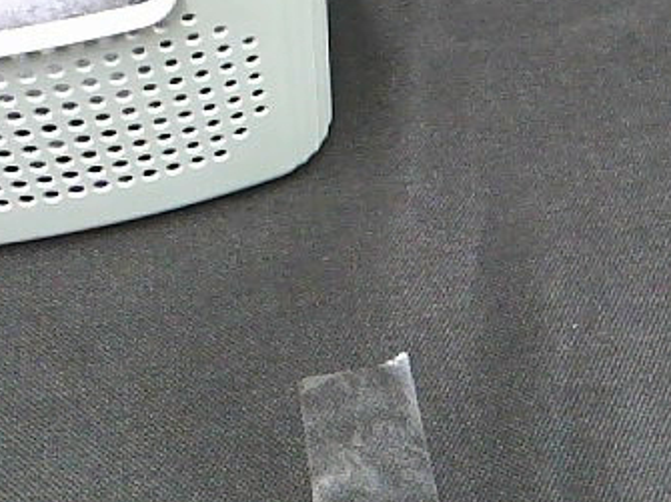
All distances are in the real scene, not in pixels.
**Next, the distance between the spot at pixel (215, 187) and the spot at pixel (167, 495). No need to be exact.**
About 5 inches.

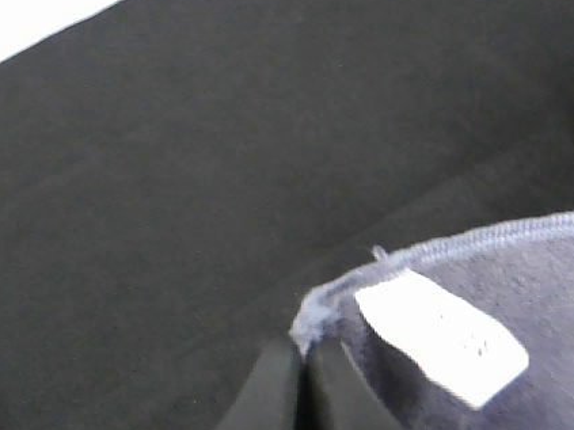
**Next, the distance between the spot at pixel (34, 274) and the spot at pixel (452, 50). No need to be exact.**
About 19 inches.

